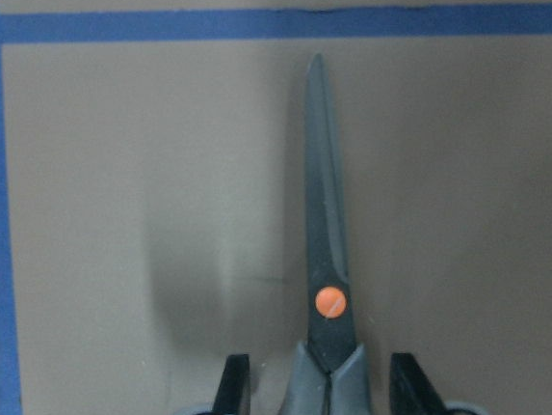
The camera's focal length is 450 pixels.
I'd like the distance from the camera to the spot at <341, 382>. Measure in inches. Close to 5.5 inches.
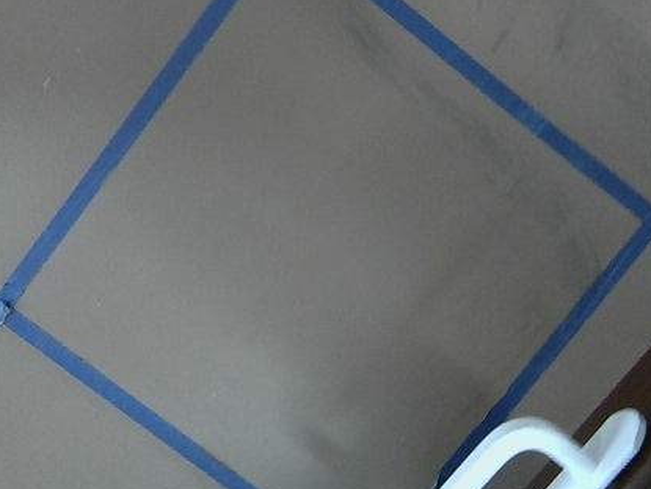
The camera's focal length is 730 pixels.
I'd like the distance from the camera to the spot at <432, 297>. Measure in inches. Close to 14.7 inches.
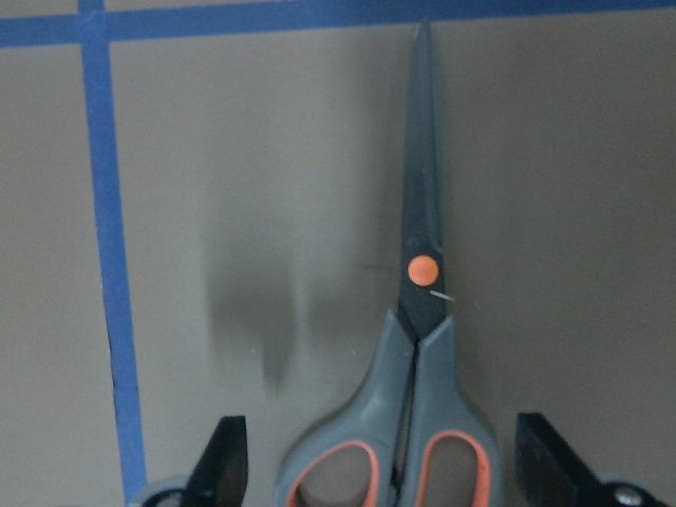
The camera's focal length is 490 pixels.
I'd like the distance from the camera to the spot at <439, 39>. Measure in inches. Close to 6.4 inches.
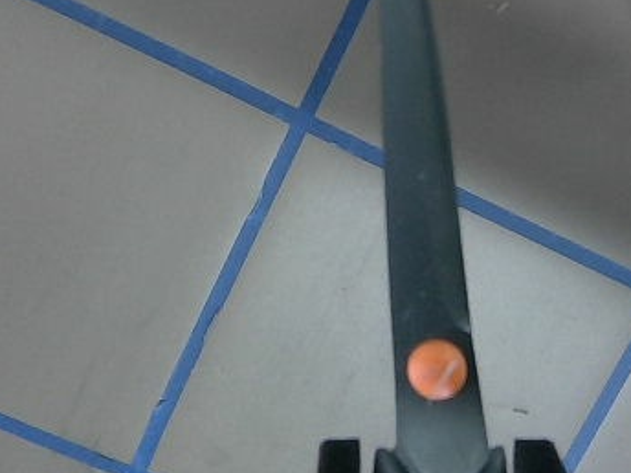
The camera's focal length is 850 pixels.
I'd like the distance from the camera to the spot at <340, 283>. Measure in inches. Close to 19.7 inches.
